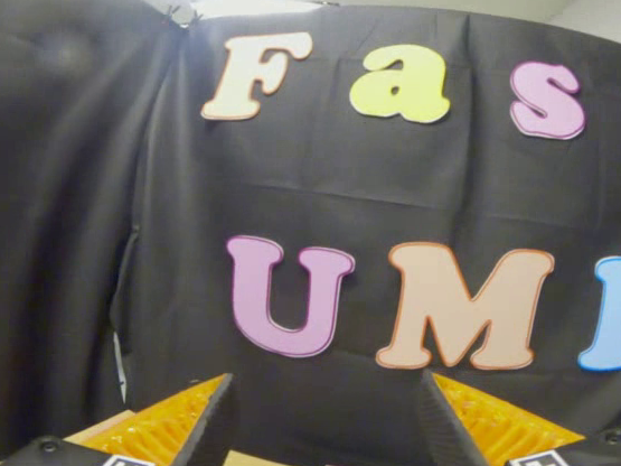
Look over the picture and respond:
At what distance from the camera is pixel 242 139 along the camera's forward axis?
96.3 centimetres

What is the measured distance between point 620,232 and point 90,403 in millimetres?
1553

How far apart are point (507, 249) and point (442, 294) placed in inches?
7.29

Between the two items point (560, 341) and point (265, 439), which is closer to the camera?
point (560, 341)

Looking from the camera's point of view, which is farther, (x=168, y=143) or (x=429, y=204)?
(x=168, y=143)

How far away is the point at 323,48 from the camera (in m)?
0.944

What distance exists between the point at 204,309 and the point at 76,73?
84.1 centimetres

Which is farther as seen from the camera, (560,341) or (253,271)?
(253,271)

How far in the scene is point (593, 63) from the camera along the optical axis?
0.723 meters

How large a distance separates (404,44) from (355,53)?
14.5 centimetres

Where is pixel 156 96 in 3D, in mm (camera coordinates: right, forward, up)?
(-509, 1045, 502)

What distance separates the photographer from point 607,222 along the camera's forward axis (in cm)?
66.0

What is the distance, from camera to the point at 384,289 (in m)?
0.787

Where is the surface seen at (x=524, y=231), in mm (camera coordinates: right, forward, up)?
(472, 717, 5)

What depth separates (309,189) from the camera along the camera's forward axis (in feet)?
2.883

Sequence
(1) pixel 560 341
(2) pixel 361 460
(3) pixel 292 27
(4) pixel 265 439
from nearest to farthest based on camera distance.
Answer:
1. (1) pixel 560 341
2. (2) pixel 361 460
3. (4) pixel 265 439
4. (3) pixel 292 27

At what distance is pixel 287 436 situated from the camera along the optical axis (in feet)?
2.766

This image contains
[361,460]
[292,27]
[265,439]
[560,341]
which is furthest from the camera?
[292,27]

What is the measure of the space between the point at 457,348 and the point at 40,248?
102.4 cm

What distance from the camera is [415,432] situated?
722mm

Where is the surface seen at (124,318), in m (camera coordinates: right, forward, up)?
(-0.565, 0.983, -0.292)

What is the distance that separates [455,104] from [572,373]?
2.641ft

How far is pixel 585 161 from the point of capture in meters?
0.697
